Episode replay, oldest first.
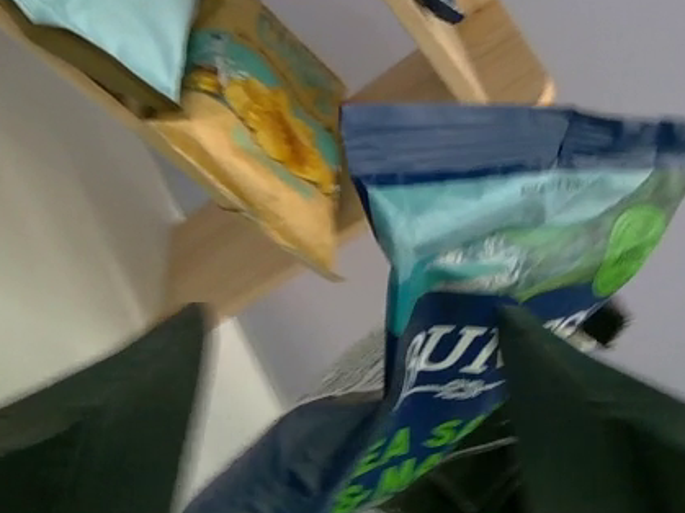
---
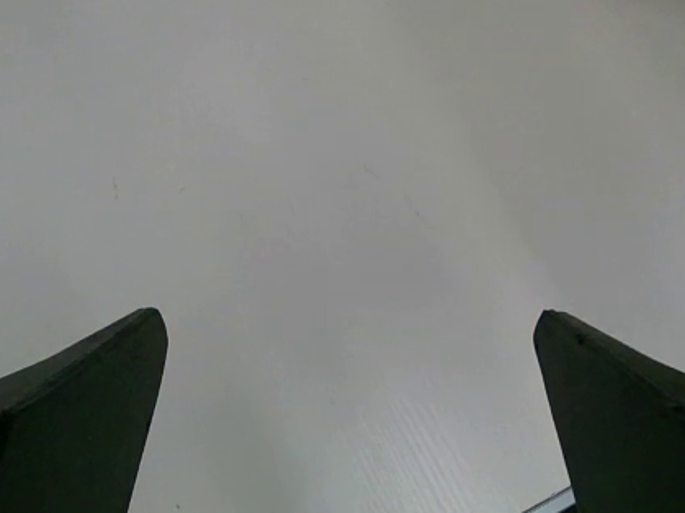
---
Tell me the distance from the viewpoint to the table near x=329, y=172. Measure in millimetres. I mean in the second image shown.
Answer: By my estimate, the table near x=329, y=172 is 476 mm from the camera.
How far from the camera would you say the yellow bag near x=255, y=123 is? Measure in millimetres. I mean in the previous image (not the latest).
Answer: The yellow bag near x=255, y=123 has a depth from the camera of 514 mm.
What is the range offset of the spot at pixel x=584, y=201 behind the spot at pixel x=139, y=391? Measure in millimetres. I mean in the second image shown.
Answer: Measured from the camera, the spot at pixel x=584, y=201 sits behind the spot at pixel x=139, y=391 by 354 mm.
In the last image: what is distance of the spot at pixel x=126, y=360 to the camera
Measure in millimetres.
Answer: From the lens, the spot at pixel x=126, y=360 is about 124 mm away.
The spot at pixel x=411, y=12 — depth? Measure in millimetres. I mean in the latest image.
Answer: Relative to the camera, the spot at pixel x=411, y=12 sits at a depth of 530 mm.
